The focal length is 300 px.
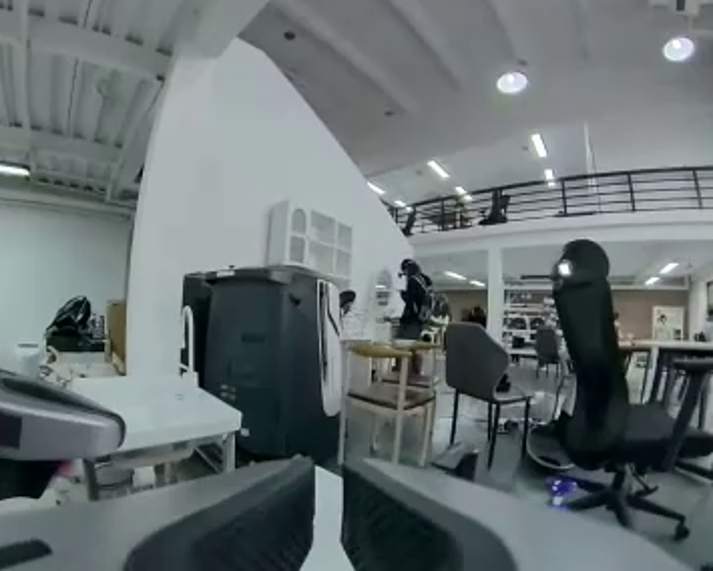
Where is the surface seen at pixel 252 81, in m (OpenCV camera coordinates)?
(-1.048, -2.168, 2.807)

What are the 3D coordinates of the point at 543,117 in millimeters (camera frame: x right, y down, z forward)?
(3774, -3408, 5362)

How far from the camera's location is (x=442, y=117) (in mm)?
6425

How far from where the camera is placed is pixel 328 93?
6424mm

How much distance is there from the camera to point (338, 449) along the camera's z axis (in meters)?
1.563

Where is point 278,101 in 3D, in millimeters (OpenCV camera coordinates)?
(-828, -2054, 3073)

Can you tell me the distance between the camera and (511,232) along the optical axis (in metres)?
5.765

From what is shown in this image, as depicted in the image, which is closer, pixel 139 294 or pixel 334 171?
pixel 139 294

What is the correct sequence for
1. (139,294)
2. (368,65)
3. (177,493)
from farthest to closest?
1. (368,65)
2. (139,294)
3. (177,493)

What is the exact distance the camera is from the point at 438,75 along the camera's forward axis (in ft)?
19.403

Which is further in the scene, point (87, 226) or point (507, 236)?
point (507, 236)

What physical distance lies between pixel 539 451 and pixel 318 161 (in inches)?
136.23

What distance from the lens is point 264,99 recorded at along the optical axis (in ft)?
9.591

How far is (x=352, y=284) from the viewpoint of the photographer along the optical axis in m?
3.694

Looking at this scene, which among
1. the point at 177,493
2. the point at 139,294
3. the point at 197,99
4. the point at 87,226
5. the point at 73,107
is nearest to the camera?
the point at 177,493

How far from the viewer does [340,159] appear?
382.1 cm

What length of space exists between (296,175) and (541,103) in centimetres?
548.1

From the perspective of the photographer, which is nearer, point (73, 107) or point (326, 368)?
point (326, 368)

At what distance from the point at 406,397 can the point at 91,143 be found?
3.963 m

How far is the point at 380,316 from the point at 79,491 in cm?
351.8

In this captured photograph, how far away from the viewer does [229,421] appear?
0.812 metres

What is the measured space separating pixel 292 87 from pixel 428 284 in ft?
9.419

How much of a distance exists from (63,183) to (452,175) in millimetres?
7983
